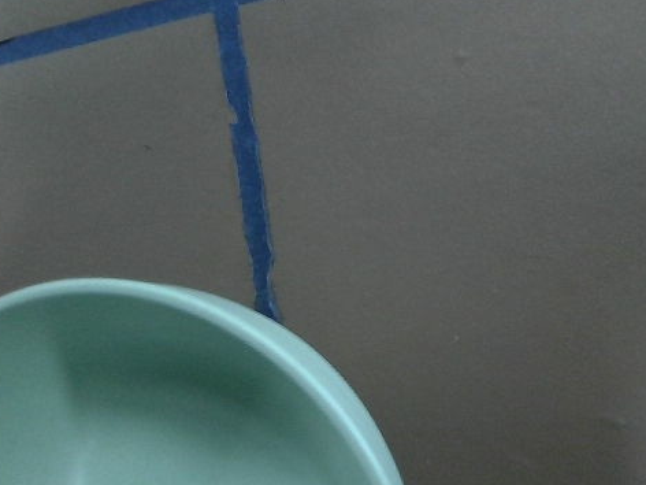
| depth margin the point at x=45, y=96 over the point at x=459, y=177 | 1.5 inches |
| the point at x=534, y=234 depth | 8.1 inches |
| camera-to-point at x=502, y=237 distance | 8.2 inches |
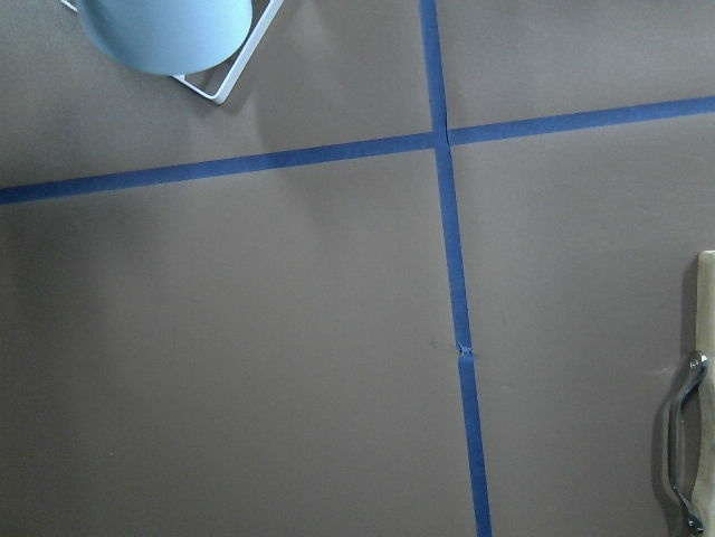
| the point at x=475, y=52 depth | 12.3 inches |
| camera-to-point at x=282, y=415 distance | 13.2 inches |
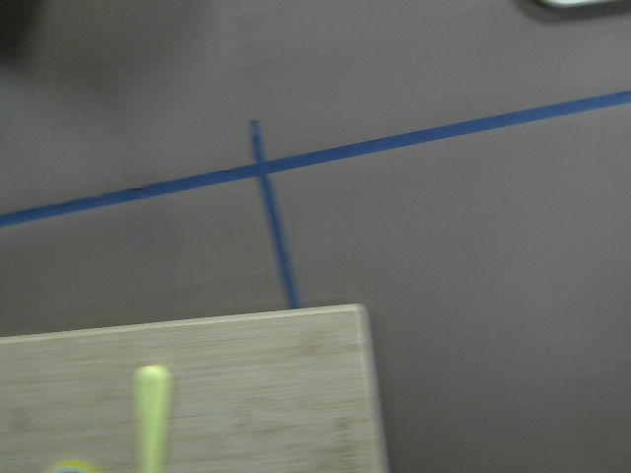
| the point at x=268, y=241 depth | 14.9 inches |
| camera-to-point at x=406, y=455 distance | 14.9 inches |
